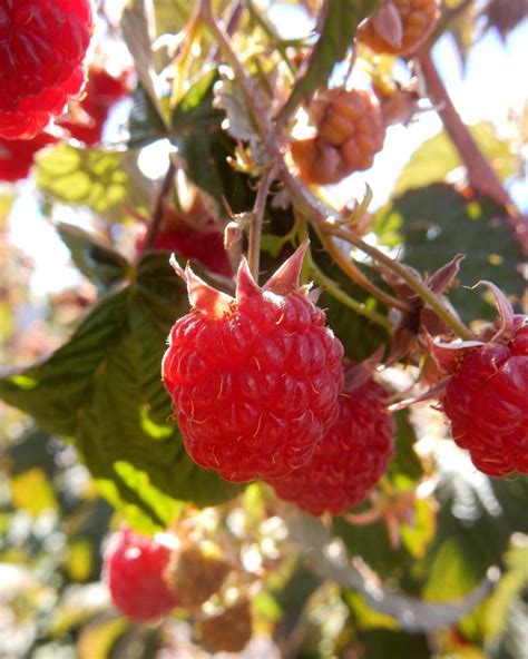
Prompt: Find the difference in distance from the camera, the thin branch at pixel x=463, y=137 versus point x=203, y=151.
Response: 4.6 cm

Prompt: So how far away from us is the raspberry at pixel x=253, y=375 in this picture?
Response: 13.5 cm

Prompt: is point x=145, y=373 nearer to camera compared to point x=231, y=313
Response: No

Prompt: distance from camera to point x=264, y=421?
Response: 13.5 cm

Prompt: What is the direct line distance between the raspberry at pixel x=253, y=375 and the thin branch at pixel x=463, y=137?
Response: 9.1 cm

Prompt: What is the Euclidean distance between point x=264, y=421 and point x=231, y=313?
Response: 1.2 cm

